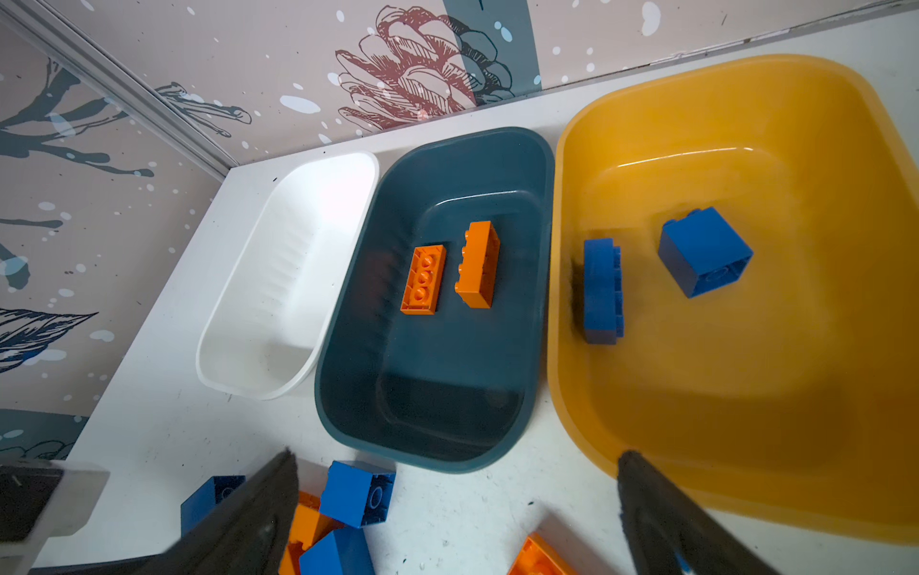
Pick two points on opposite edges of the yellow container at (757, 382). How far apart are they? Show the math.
Physical span ≈ 24.5 cm
Edge pixels: (733, 62), (733, 511)
Span in pixels = 511 - 62 = 449 px
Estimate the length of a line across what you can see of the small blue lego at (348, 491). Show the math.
Physical span ≈ 4.8 cm
Edge pixels: (326, 485), (388, 503)
Span in pixels = √((388 - 326)² + (503 - 485)²) = 65 px
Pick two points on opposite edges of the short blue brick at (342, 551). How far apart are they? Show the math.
Physical span ≈ 4.2 cm
Edge pixels: (306, 551), (368, 551)
Span in pixels = 368 - 306 = 62 px
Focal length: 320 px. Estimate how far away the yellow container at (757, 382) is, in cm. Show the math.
Depth = focal length · physical span / span in pixels = 320 · 24.5 / 449 = 17.5 cm
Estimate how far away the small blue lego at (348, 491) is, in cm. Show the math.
Depth = focal length · physical span / span in pixels = 320 · 4.8 / 65 = 23.6 cm
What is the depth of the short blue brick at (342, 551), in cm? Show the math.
Depth = focal length · physical span / span in pixels = 320 · 4.2 / 62 = 21.7 cm
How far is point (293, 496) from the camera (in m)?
0.092
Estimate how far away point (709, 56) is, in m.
0.320
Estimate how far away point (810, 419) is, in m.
0.173
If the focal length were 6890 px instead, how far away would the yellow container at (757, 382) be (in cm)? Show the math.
Depth = focal length · physical span / span in pixels = 6890 · 24.5 / 449 = 376.0 cm
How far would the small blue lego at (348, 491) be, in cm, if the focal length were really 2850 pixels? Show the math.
Depth = focal length · physical span / span in pixels = 2850 · 4.8 / 65 = 210.5 cm
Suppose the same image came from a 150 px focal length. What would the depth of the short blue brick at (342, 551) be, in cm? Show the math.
Depth = focal length · physical span / span in pixels = 150 · 4.2 / 62 = 10.2 cm
